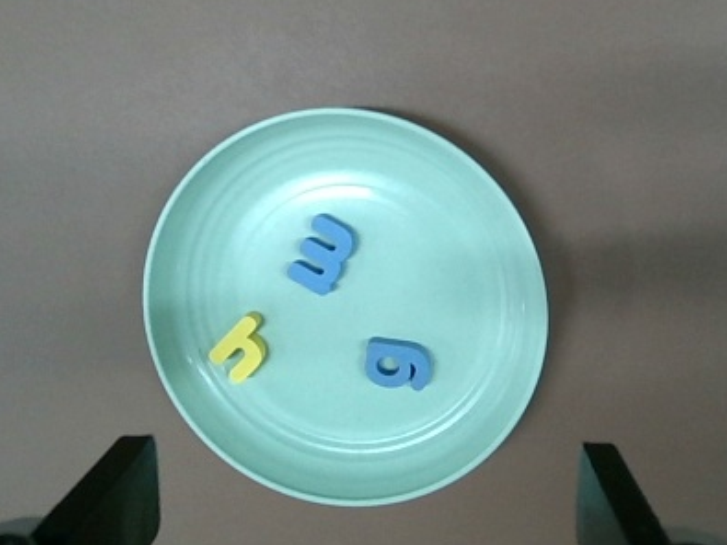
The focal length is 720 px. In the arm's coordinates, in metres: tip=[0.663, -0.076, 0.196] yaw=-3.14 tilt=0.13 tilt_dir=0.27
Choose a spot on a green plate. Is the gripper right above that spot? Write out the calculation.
Green plate: at (442, 275)
Where the gripper would land: (441, 285)
Error right in the image ≈ 0.001 m
Error up in the image ≈ 0.005 m
Image right, in the arm's axes = (cos(yaw), sin(yaw)) = (cos(-3.14), sin(-3.14)) = (-1.000, -0.002)
Image up, in the arm's axes = (-sin(yaw), cos(yaw)) = (0.002, -1.000)
Move = error right × image right + error up × image up = 0.001 × (-1.000, -0.002) + 0.005 × (0.002, -1.000) = (-0.001, -0.005) m
New position = tip + move = (0.663, -0.076) + (-0.001, -0.005) = (0.662, -0.081) m
Distance to move = √((-0.001)² + (-0.005)²) = 0.005 m
Lined up (within 0.02 m)? 0.005 < 0.02, so yes
